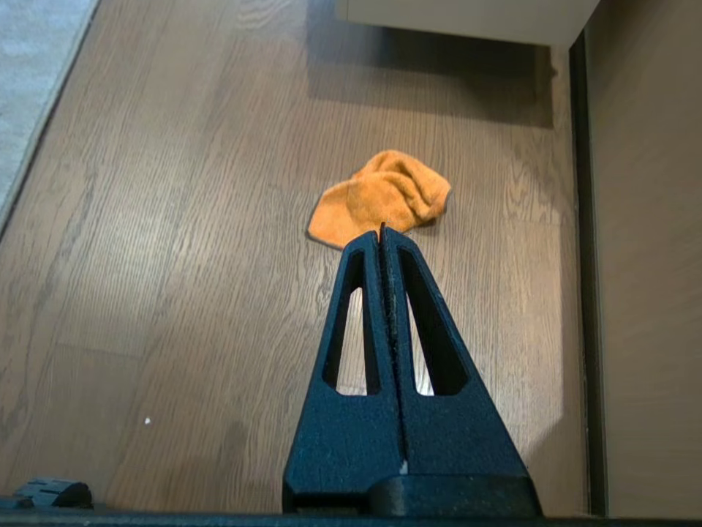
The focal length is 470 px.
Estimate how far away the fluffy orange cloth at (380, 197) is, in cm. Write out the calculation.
Real size ≈ 21.9 cm
Edges: (308, 230), (436, 172)
Size in the image = √((436 - 308)² + (230 - 172)²) = 141 px
Depth = focal length × real size / size in the image = 470 × 21.9 / 141 = 73.0 cm
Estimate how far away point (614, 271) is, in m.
0.630
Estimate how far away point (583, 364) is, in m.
0.678
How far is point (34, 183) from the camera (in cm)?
75.7
